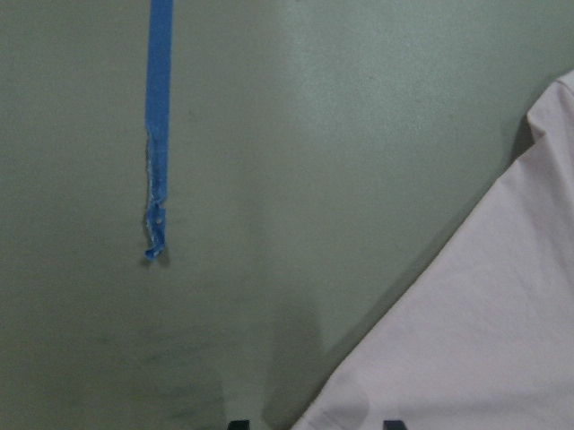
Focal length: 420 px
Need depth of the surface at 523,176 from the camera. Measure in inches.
7.9
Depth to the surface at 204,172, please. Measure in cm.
17.8
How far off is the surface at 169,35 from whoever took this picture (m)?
0.186
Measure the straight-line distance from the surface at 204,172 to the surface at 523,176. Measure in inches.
6.0
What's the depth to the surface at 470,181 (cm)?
19.7
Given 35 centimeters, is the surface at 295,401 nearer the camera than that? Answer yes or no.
yes
